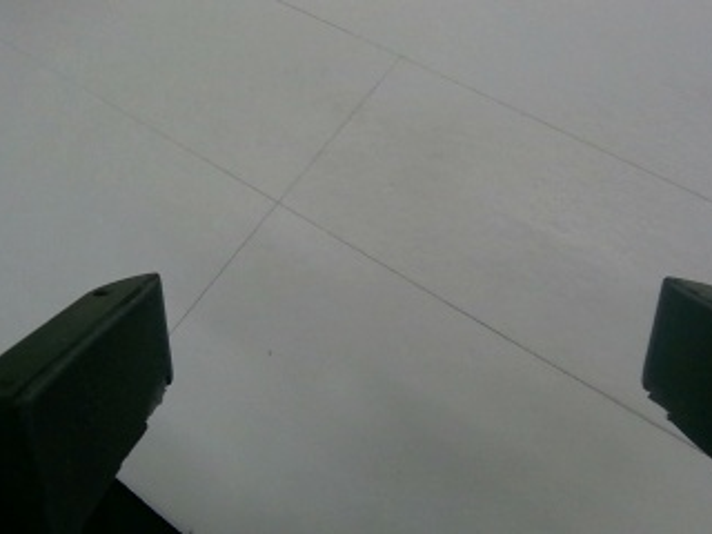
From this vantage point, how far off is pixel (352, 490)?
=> Somewhere near 15.4 centimetres.
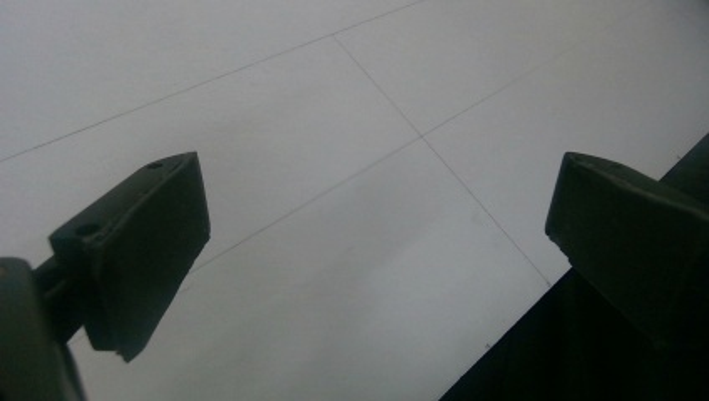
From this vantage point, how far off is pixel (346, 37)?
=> Somewhere near 23.9 centimetres.
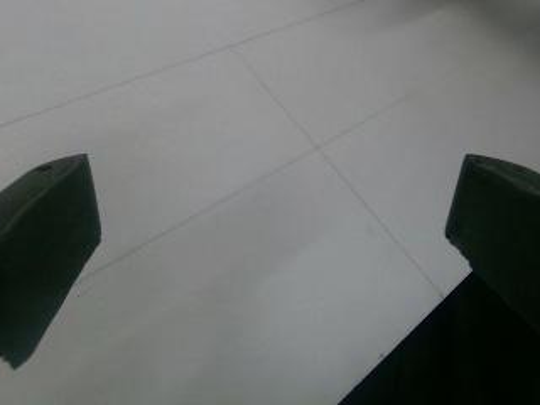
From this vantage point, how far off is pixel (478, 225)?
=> Somewhere near 8.4 centimetres.
